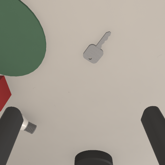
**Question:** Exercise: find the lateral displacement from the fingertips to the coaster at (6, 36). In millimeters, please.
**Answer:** Looks like 88 mm left.

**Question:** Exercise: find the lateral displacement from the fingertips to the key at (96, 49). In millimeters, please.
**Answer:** Looks like 17 mm right.

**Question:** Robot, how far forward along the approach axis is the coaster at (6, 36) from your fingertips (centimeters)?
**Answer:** 8.2 cm more.

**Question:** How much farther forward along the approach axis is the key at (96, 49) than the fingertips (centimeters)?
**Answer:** About 7.9 cm, forward only.

